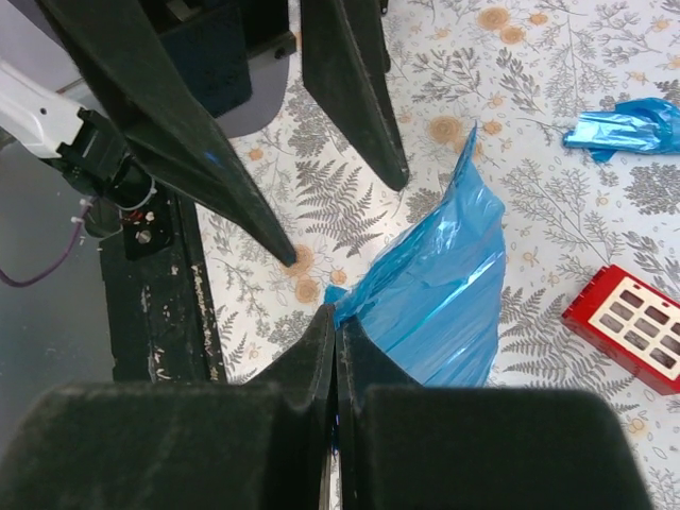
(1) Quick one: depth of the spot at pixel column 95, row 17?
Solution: approx. 10.7 cm
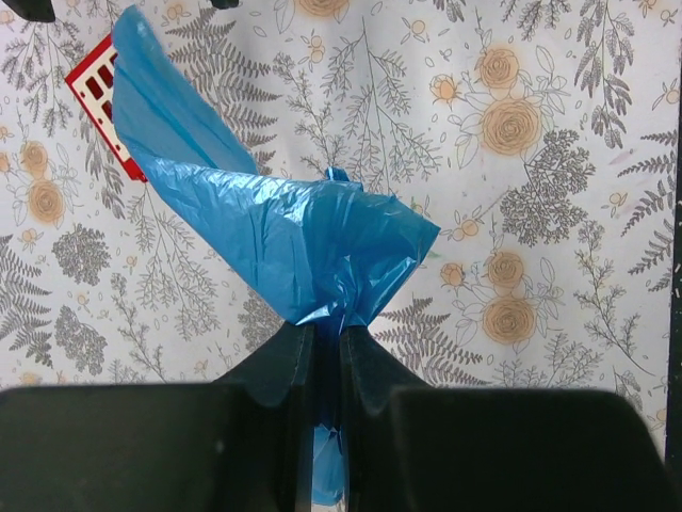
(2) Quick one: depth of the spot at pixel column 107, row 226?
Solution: approx. 38.4 cm
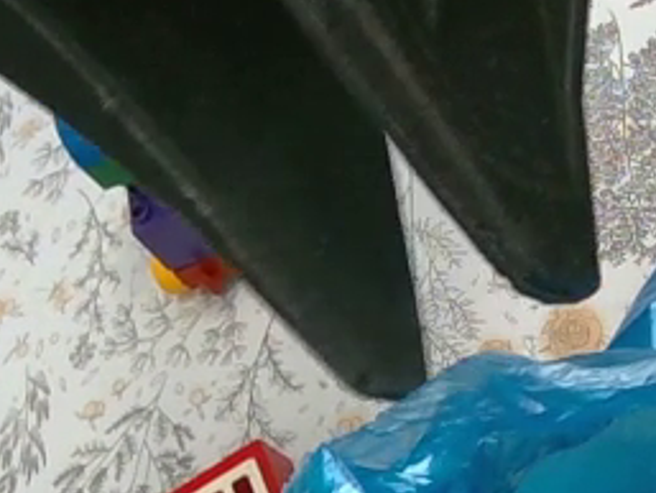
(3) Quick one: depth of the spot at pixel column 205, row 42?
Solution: approx. 14.1 cm
